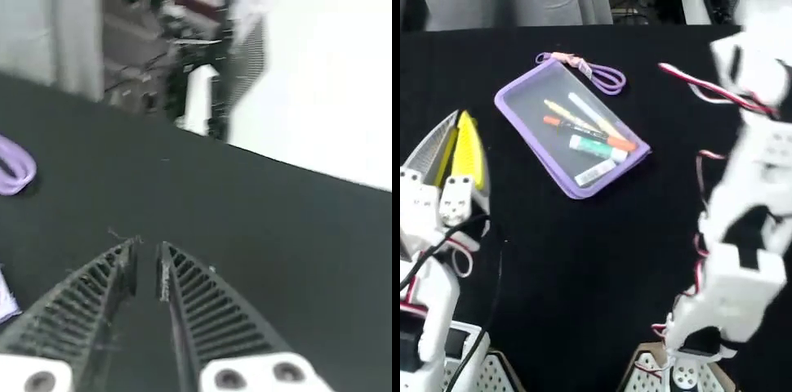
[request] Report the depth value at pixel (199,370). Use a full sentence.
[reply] The z-distance from the camera to pixel (199,370) is 79 mm.
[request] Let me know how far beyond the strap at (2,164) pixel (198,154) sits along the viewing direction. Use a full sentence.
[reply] The range offset of pixel (198,154) beyond the strap at (2,164) is 93 mm.
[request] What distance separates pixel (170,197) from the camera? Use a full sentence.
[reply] The depth at pixel (170,197) is 412 mm.
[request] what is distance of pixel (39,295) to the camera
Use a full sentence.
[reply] Relative to the camera, pixel (39,295) sits at a depth of 324 mm.
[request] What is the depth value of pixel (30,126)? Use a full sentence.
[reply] The distance from the camera to pixel (30,126) is 384 mm.
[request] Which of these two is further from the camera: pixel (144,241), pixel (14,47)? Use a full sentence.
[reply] Ranking pixel (144,241) and pixel (14,47) by depth, the farther comes out as pixel (14,47).
